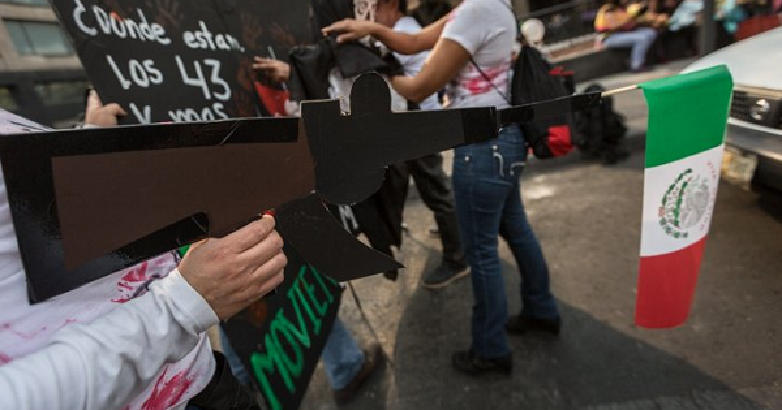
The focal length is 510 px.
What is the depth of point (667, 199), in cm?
147.7
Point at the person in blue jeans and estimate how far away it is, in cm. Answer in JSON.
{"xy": [482, 232], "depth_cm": 190.7}
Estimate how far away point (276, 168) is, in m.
1.052
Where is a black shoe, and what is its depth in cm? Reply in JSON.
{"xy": [481, 363], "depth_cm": 208.2}
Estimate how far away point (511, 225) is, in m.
2.084
